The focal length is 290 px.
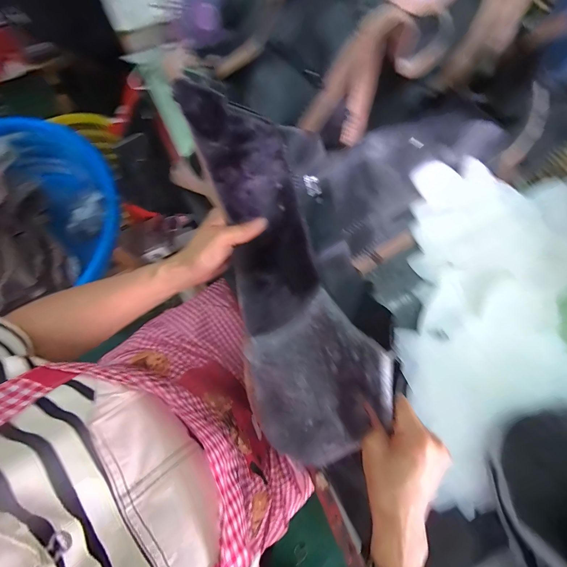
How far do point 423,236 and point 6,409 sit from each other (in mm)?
475

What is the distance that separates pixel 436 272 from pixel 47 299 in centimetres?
48.6

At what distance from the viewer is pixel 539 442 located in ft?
1.033

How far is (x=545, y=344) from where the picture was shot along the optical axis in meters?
0.368

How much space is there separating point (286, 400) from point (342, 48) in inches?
14.17

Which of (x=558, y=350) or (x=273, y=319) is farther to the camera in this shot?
(x=558, y=350)

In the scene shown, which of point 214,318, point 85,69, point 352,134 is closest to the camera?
point 352,134

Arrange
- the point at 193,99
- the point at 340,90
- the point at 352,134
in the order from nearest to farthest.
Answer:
the point at 193,99, the point at 340,90, the point at 352,134

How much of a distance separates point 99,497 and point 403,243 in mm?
424

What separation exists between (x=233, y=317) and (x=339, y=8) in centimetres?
43.0

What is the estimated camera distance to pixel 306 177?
0.306 m

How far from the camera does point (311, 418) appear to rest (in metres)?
0.319

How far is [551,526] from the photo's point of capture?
284 mm

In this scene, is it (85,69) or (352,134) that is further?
(85,69)

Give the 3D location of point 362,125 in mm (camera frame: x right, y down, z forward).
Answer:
(93, -185, 338)

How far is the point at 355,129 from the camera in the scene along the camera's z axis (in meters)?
0.339

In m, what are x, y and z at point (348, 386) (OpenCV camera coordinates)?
(0.070, 0.110, 0.308)

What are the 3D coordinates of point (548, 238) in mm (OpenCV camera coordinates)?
(413, -70, 448)

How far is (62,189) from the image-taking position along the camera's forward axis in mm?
729

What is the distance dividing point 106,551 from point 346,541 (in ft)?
1.070

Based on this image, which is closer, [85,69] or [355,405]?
[355,405]

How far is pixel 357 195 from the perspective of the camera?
0.379 metres

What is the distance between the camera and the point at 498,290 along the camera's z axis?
406 mm
